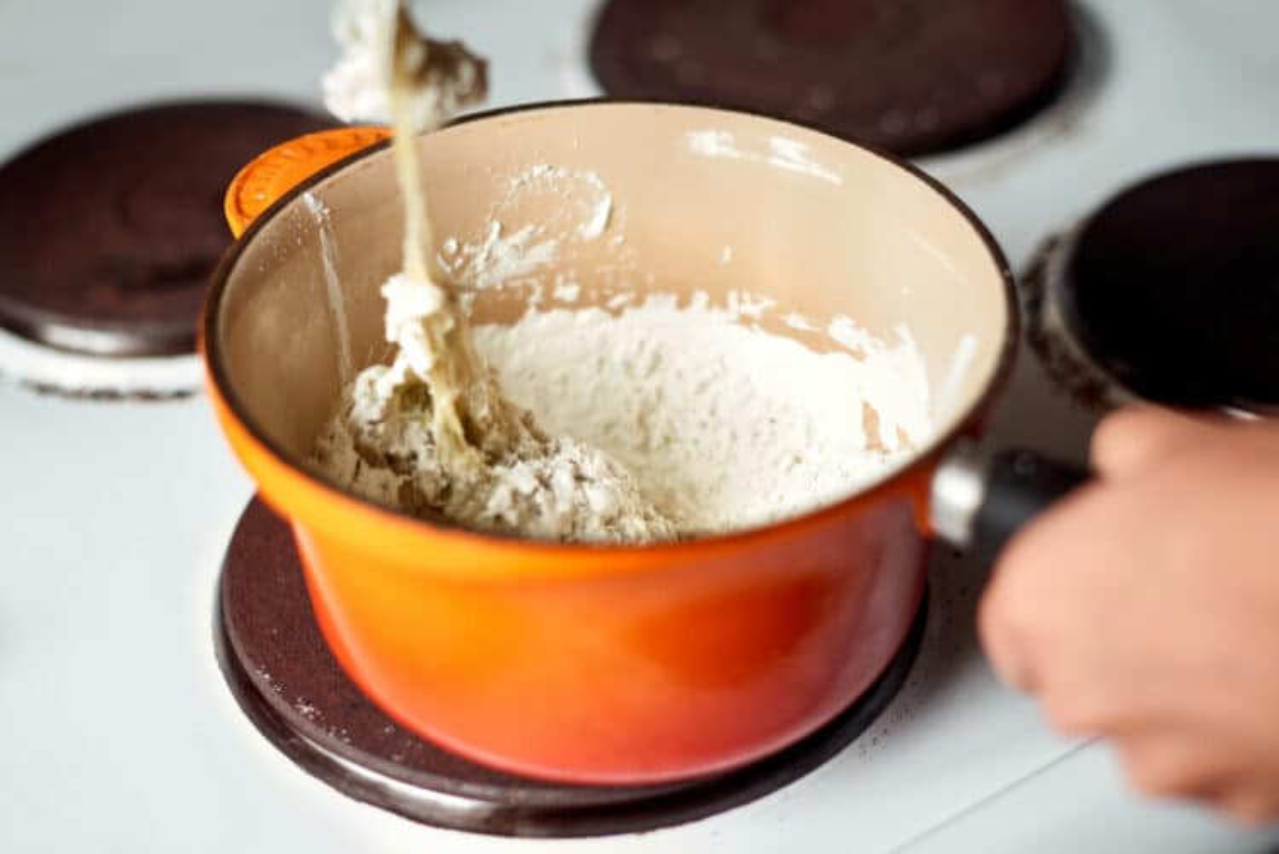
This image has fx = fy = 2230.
[request] The pot rim vs pixel (1254, 311): is the first one nearer the camera? (Y/N)
[reply] Y
[request] Straight-line distance, the pot rim at (614, 549) to the dark round burner coil at (420, 767)?
[reply] ~4.6 inches
[request] How far off is pixel (1189, 140) from whoever took this picture?
[reply] ~31.8 inches
[request] With pixel (52, 309) as zero, what's the depth of pixel (9, 144)?
[reply] ~4.3 inches
[request] Could you estimate how far the dark round burner coil at (420, 767) is from the camera?
[reply] ~22.6 inches
